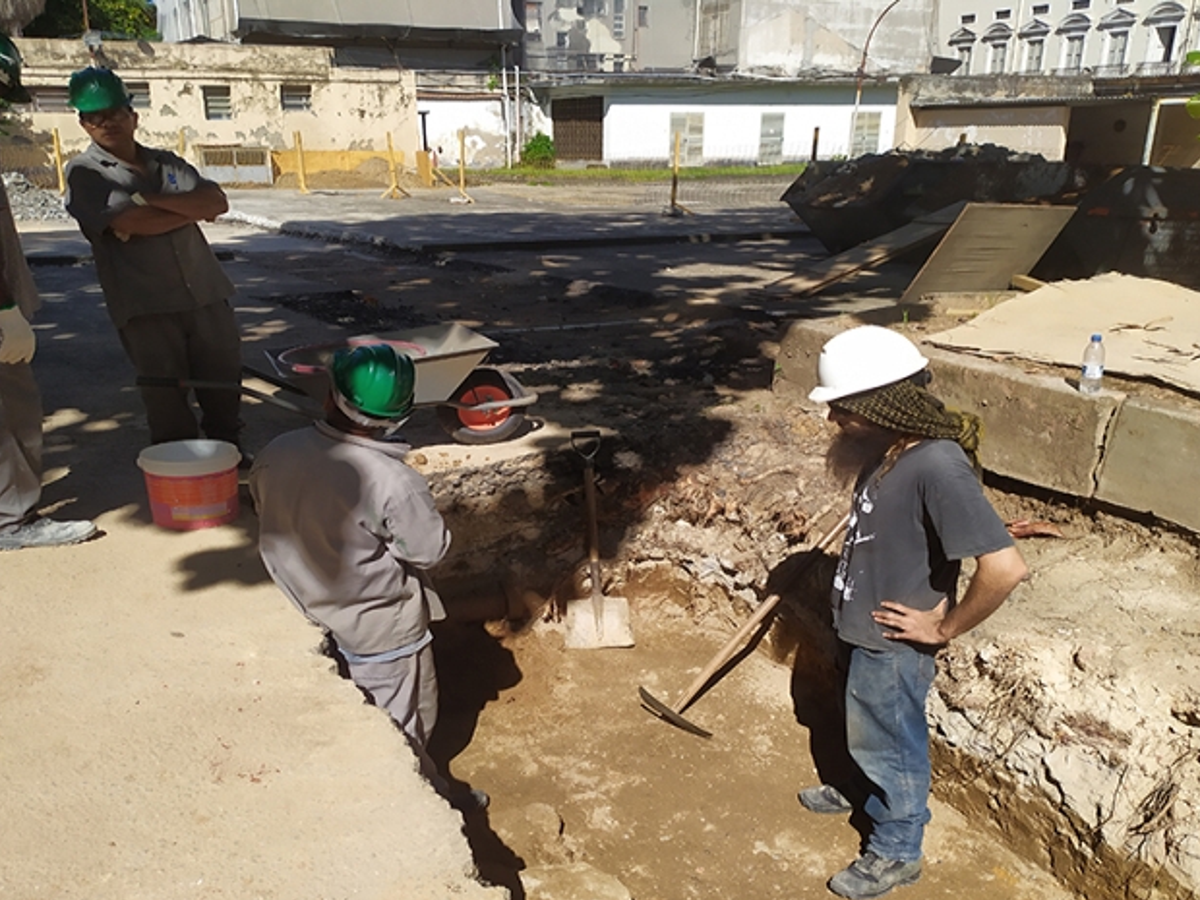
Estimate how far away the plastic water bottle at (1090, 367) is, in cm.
430.1
